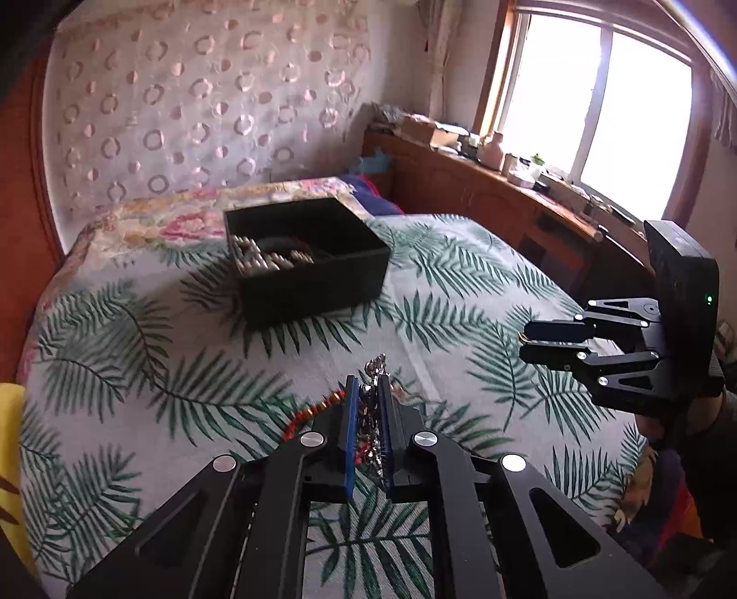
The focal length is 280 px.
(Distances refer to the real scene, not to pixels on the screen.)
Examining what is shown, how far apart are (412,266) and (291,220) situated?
15.2 cm

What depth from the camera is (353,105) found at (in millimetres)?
1745

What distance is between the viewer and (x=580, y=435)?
18.8 centimetres

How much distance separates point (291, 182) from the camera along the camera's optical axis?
4.264 ft

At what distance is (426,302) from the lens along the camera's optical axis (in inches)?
11.29

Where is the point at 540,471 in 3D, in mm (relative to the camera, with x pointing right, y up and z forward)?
(132, -121, 163)

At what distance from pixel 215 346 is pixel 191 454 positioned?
0.09 metres

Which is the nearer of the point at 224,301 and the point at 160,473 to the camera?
the point at 160,473

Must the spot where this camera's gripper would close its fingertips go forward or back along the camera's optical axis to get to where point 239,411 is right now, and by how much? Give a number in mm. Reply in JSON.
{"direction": "forward", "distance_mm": 39}

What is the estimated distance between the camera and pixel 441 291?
305 millimetres

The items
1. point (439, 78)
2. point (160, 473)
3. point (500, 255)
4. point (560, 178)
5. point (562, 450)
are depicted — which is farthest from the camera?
point (439, 78)

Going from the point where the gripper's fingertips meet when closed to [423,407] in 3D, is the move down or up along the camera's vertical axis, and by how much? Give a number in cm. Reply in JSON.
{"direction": "down", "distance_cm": 3.3}

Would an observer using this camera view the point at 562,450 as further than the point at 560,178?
No

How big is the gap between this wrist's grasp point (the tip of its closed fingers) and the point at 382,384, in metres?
0.02

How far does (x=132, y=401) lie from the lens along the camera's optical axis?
0.15 metres

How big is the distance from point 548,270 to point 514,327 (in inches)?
50.49

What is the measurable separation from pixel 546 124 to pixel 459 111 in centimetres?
67.8

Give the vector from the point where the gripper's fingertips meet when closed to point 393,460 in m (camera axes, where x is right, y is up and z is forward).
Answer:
(0.008, -0.007, -0.057)

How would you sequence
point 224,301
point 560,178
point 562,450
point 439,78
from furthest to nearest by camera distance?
point 439,78
point 560,178
point 224,301
point 562,450

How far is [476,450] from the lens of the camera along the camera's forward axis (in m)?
0.17

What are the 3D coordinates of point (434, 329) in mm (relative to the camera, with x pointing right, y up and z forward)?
(61, -14, 258)

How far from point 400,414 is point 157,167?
213.0cm

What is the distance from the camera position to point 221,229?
35.02 inches

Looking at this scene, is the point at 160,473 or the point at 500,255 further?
the point at 500,255

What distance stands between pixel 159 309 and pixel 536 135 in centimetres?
210.4

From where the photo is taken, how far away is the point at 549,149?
1321 millimetres

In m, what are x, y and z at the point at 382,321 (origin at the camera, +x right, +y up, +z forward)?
(0.013, -0.007, 0.256)
